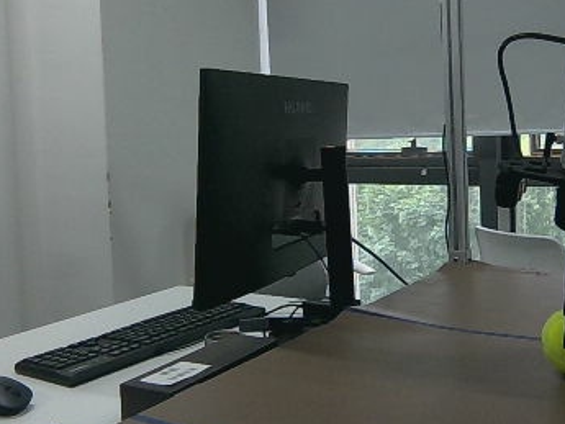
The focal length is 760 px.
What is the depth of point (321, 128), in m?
1.307
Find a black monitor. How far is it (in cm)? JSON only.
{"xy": [272, 131], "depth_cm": 114.1}
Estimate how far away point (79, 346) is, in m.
1.243
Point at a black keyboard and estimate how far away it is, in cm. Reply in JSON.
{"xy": [76, 364], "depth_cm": 115.2}
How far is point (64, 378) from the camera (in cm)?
111.2
